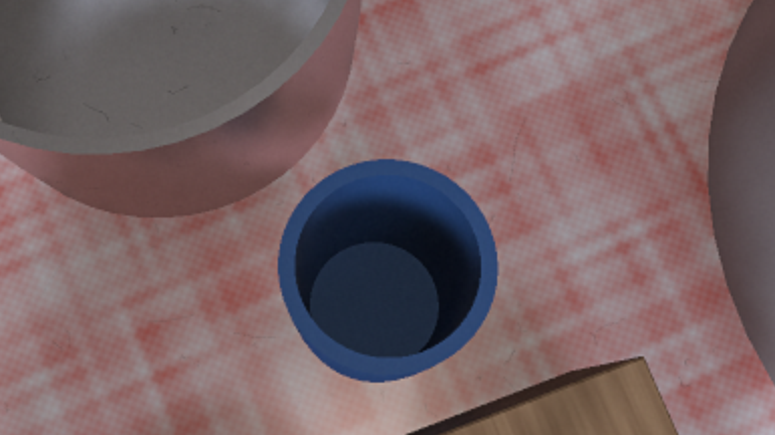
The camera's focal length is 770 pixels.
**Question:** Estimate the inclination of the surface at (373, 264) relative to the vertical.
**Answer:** about 90°

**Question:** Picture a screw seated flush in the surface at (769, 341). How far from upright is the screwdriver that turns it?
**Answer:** about 89°

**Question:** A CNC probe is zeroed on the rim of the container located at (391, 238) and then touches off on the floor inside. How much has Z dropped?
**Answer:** about 2.0 inches

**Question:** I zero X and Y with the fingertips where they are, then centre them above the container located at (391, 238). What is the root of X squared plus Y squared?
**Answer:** about 2.5 inches

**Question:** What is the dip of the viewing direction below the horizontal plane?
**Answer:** about 75°

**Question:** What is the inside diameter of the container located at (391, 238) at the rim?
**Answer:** about 1.3 inches

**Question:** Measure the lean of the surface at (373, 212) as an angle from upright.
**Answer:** about 1°

